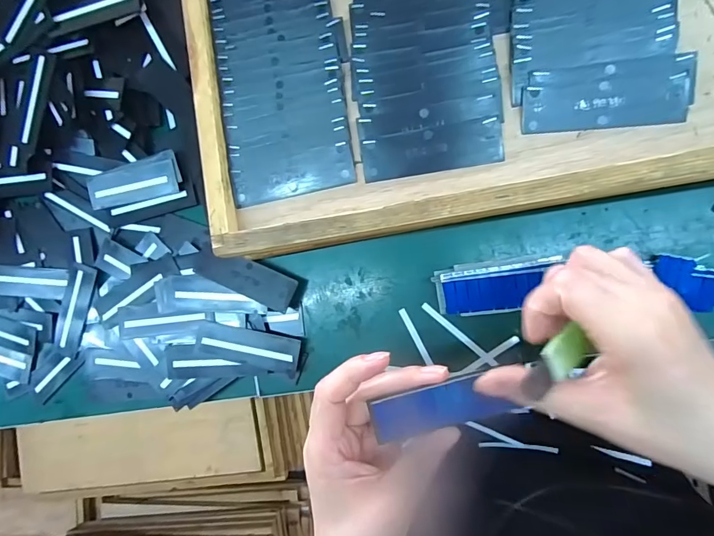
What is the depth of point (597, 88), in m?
0.261
